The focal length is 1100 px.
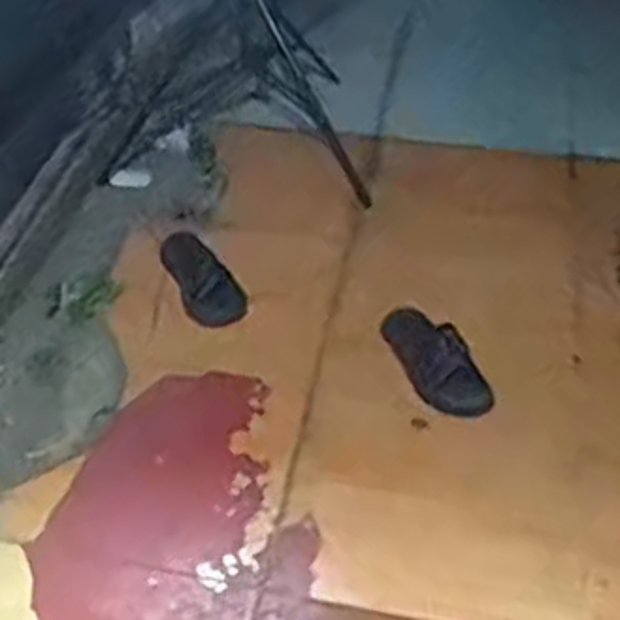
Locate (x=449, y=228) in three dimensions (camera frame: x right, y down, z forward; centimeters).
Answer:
(24.0, -14.1, 194.1)

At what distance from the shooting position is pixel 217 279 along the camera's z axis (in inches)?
76.32

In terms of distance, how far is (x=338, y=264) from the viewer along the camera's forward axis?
1.96 m

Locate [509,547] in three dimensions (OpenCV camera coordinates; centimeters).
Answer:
(26.3, 31.5, 150.4)

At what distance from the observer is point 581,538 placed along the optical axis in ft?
5.00

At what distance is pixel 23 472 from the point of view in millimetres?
1535

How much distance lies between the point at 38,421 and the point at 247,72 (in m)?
0.96

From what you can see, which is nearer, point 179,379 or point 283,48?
point 179,379

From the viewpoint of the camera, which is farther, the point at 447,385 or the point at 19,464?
the point at 447,385

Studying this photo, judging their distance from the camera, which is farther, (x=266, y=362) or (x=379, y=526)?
(x=266, y=362)

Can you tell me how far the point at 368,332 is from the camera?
5.952 ft

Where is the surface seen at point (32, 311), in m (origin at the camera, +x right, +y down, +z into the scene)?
(-0.455, 0.003, 1.777)

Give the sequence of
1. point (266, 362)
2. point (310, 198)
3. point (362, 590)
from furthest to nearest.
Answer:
1. point (310, 198)
2. point (266, 362)
3. point (362, 590)

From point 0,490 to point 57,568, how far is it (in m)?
0.17

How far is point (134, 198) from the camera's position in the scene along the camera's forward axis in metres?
2.09

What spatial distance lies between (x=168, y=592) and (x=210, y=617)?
6.7 cm

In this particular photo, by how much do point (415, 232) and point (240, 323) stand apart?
13.62 inches

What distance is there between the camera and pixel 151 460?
5.163 ft

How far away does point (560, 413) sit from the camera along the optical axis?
1683 mm

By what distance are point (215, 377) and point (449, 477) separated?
389 mm

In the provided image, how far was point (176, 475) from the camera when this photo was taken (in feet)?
5.12

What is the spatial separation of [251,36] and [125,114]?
0.33 m

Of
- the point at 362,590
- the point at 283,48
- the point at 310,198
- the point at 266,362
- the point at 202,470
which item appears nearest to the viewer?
the point at 362,590
